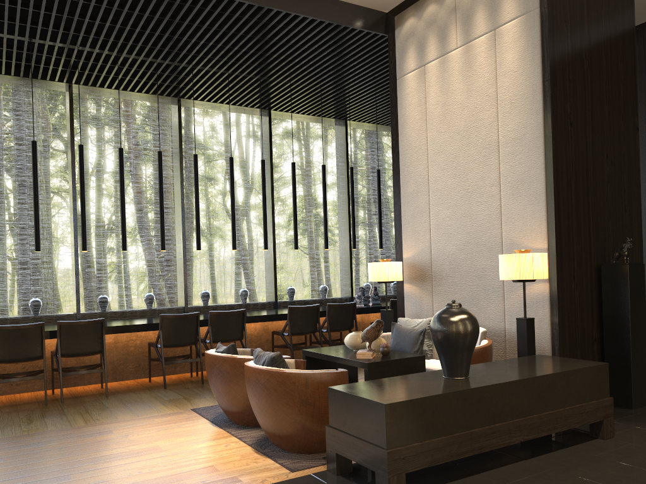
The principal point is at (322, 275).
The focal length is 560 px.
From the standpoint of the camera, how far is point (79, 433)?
4461 mm

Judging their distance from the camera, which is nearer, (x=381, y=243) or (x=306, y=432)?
(x=306, y=432)

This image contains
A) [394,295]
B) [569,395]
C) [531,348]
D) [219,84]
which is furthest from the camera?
[394,295]

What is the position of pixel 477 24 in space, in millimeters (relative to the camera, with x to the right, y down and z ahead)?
(1454, -2360, 5264)

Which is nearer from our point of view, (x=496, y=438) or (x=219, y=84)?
(x=496, y=438)

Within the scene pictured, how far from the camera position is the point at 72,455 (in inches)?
153

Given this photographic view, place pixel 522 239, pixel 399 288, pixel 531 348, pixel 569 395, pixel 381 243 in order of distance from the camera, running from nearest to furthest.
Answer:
1. pixel 569 395
2. pixel 531 348
3. pixel 522 239
4. pixel 399 288
5. pixel 381 243

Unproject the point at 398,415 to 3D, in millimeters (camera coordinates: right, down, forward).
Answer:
(397, 742, 2943)

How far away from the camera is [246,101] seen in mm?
8676

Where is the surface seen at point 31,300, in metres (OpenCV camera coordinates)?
(-3.89, 0.35, 7.45)

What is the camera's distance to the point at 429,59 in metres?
5.84

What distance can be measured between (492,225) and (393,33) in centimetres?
269

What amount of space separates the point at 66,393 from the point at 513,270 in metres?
4.83

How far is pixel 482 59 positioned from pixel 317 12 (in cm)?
187

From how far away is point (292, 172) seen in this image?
8.03 meters

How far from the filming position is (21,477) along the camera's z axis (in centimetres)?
350

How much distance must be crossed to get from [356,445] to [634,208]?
147 inches

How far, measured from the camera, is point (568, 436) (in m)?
3.93

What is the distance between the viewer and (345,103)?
8.92 metres

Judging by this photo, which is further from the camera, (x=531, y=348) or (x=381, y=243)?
(x=381, y=243)

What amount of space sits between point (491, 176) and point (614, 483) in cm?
295

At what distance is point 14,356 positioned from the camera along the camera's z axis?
5547mm

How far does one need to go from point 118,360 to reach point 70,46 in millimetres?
3757
